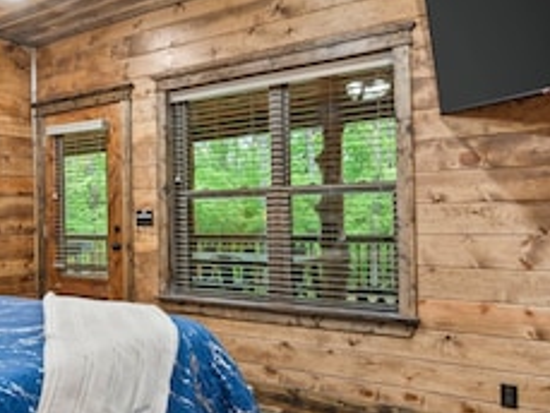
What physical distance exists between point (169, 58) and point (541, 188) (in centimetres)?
255

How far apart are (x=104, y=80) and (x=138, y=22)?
20.2 inches

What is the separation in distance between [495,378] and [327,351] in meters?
0.93

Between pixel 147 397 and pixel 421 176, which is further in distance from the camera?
pixel 421 176

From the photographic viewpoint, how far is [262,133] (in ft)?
13.2

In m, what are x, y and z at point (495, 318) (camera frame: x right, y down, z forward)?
(1.09, 0.59, 3.22)

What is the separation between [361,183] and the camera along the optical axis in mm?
3662

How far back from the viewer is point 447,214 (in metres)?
3.35

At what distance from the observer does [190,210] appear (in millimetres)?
4306

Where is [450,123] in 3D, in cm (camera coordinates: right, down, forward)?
(89, -43, 336)

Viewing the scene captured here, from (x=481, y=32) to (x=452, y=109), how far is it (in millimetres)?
385

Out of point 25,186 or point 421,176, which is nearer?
point 421,176

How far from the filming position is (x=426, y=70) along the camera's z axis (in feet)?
11.2

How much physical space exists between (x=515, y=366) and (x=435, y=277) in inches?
22.8

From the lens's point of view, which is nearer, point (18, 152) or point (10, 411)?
point (10, 411)

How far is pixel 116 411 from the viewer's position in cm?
173

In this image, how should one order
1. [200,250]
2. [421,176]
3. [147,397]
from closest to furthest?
1. [147,397]
2. [421,176]
3. [200,250]

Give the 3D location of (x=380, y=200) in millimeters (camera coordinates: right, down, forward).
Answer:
(581, -23, 3623)

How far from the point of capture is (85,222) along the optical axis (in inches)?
185

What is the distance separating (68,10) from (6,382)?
346 cm

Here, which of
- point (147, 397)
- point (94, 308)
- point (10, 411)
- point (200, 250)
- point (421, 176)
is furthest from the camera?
point (200, 250)

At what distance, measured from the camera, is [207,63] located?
4111 millimetres

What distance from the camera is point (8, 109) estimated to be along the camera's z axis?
467 centimetres
